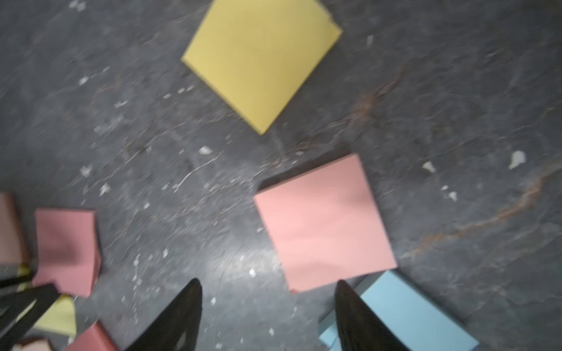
Looking at this shot, is the pink page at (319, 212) on the left side of the fingertips?
A) No B) Yes
A)
Considering only vertical motion in the image, which direction moves the gripper away from the yellow square?
A) down B) up
A)
The pink page stays where it is. Does the yellow square need to move up or down in the image to get there?
A) up B) down
B)
